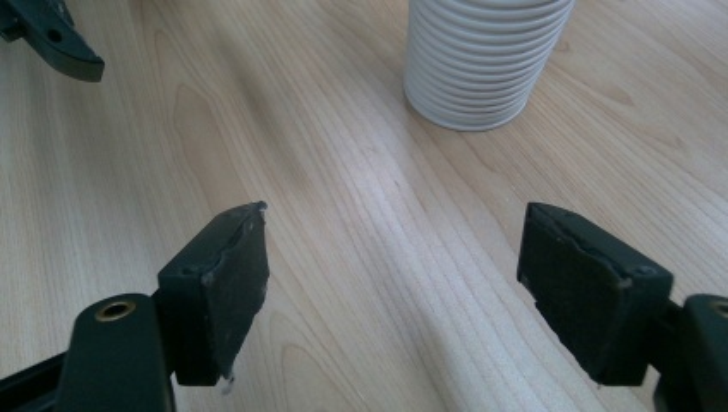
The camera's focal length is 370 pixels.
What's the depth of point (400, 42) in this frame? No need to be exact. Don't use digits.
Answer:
Twenty-four centimetres
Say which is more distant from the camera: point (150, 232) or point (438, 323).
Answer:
Point (150, 232)
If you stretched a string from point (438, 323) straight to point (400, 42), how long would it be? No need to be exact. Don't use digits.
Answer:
Eighteen centimetres
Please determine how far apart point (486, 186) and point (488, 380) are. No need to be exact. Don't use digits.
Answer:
Nine centimetres
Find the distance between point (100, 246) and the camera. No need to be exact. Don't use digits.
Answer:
Nineteen centimetres
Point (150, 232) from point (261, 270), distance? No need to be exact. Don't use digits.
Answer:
Twelve centimetres
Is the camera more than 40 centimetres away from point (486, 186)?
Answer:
No
